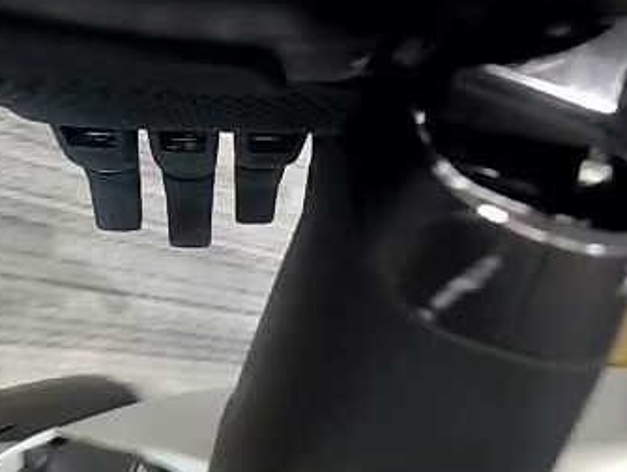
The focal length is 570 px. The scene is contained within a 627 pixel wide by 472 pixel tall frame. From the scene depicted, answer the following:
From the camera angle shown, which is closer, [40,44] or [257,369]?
[40,44]

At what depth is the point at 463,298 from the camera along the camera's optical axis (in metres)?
0.066

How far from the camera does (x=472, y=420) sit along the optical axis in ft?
0.234

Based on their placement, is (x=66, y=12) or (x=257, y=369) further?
(x=257, y=369)

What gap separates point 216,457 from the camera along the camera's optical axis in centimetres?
9.7

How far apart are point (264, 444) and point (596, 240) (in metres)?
0.053

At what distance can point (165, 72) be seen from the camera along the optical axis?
2.53 inches

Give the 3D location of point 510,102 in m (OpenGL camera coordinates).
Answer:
(0.021, 0.014, -0.064)

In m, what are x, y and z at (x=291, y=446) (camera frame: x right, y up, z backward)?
(-0.003, -0.030, -0.082)

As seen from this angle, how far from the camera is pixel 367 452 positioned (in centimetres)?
7.6

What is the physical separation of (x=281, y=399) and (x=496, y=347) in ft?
0.104

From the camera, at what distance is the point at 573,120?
64 millimetres

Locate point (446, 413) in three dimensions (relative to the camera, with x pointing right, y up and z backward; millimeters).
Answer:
(16, -22, -71)

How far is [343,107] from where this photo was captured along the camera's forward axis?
7.2 centimetres

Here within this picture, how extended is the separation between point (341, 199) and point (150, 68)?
0.028 meters

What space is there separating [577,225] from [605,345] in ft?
0.050

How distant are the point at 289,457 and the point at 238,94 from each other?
0.051 metres

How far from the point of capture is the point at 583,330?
2.63 inches

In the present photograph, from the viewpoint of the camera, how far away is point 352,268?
72mm

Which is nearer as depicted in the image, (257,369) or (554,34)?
(554,34)

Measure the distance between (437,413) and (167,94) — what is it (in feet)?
0.169
